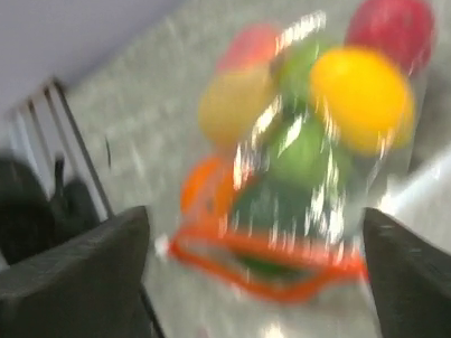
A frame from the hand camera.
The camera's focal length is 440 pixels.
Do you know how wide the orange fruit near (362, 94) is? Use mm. Roughly 67 millimeters.
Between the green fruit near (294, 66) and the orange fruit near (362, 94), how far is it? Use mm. My estimate is 74 millimeters.
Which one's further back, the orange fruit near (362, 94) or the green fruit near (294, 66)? My answer is the green fruit.
